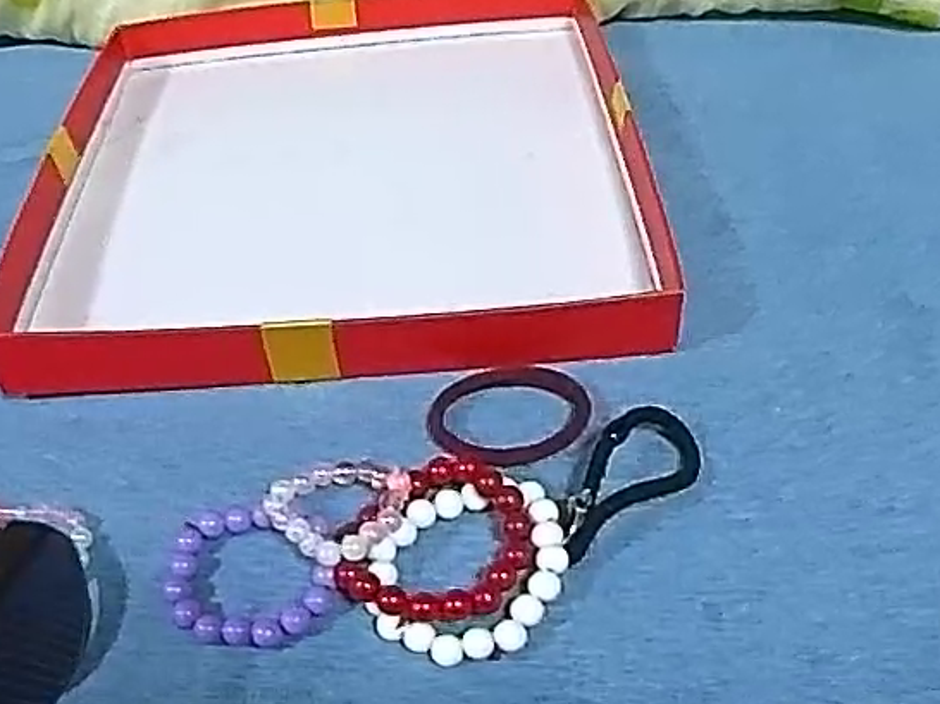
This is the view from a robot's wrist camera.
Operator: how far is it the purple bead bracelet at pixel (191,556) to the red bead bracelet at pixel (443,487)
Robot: 84mm
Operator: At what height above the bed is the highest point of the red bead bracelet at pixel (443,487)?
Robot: 20mm
